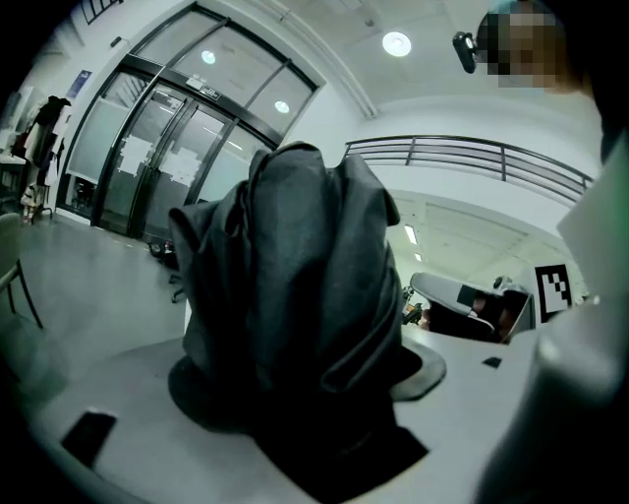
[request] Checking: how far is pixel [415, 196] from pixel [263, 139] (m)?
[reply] roughly 2.792 m
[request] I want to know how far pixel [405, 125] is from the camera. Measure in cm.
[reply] roughly 223.5 cm
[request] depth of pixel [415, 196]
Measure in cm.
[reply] roughly 187.4 cm
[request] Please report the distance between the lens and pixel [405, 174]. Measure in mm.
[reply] roughly 1889 mm
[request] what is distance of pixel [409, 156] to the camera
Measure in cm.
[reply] roughly 202.4 cm
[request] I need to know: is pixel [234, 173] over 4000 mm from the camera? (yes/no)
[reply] no
